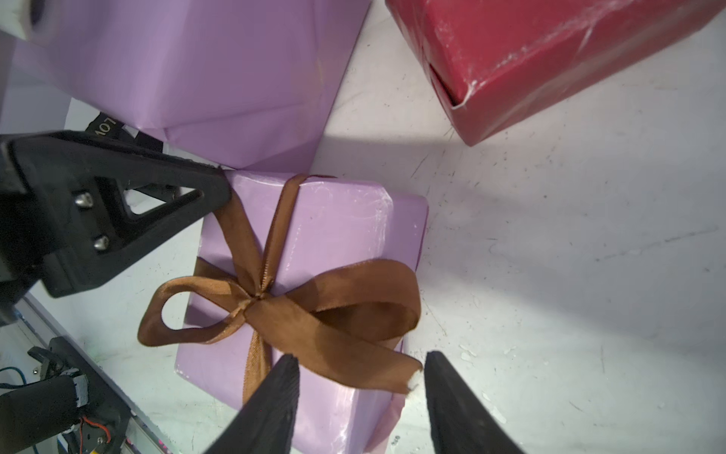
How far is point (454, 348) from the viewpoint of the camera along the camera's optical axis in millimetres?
177

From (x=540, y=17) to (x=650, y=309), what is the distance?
0.157m

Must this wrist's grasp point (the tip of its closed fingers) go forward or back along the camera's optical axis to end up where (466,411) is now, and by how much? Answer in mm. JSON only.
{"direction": "back", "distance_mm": 30}

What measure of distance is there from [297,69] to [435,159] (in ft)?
0.376

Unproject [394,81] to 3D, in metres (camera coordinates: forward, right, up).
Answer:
(0.211, 0.030, 0.109)

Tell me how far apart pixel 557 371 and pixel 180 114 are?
0.250 metres

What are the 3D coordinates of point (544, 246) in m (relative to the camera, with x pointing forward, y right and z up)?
(0.163, 0.120, -0.015)

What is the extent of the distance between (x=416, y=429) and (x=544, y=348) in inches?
3.99

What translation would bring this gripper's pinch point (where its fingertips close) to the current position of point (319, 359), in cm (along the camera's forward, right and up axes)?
(2.2, -1.9, -0.9)

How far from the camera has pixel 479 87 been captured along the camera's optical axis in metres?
0.115

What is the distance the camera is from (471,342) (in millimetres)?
174

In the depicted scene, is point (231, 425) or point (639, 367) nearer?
point (231, 425)

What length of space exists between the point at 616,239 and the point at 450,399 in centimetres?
15.4

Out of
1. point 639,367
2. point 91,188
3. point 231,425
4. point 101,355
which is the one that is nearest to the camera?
point 231,425

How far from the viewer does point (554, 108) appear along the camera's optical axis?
0.167 m

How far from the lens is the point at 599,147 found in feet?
0.514

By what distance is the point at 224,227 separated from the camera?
0.157 metres

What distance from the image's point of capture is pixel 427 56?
0.483 ft

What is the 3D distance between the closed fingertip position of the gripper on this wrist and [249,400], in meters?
0.040

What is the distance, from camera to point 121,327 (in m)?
0.322

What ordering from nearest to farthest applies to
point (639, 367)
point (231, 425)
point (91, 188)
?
point (231, 425) → point (91, 188) → point (639, 367)

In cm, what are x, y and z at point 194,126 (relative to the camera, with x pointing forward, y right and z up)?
(13.2, -8.5, 4.6)

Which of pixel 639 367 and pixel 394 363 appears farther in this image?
pixel 639 367

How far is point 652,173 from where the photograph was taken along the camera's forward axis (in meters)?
0.146

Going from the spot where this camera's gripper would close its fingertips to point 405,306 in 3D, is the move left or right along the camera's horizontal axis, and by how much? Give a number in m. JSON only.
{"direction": "right", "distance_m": 0.021}

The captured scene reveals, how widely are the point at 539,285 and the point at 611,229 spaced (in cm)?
5.0
